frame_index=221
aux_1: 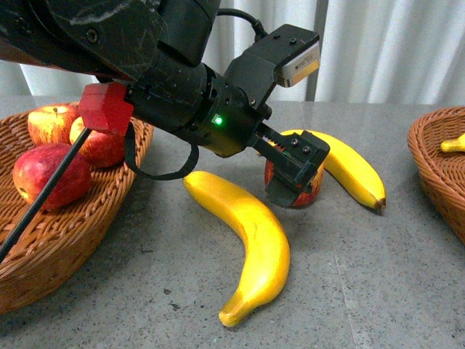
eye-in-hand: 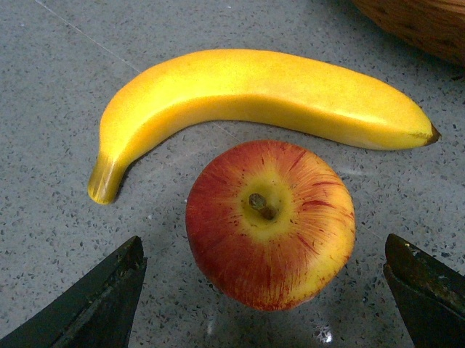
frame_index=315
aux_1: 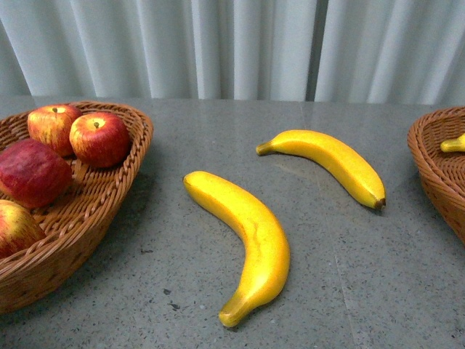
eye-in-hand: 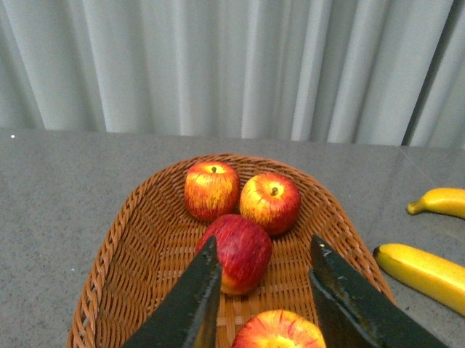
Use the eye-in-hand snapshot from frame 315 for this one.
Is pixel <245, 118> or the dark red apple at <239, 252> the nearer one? The dark red apple at <239, 252>.
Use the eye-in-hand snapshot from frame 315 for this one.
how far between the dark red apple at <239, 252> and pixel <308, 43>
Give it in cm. Roughly 44.2 centimeters.
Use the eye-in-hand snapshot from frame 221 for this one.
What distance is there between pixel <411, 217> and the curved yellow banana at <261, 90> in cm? Roughly 10.5 centimeters.
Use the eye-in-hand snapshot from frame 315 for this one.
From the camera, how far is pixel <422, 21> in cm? Roughly 49.8 centimeters.
